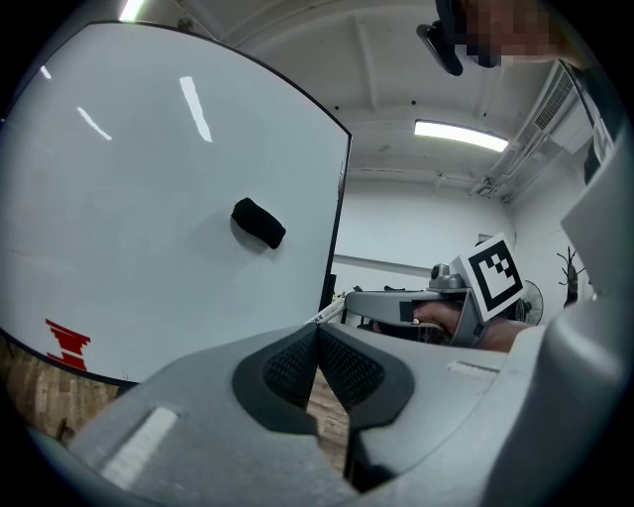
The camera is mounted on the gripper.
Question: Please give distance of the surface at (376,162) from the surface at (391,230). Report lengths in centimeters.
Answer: 136.8 cm.

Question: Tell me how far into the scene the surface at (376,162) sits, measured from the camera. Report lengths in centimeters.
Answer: 257.0 cm.

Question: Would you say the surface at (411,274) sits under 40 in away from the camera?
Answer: No.

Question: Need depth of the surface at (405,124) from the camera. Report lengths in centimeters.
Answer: 161.0 cm.

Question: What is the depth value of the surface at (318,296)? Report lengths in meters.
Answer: 0.453 m.

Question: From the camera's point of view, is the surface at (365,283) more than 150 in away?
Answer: No.

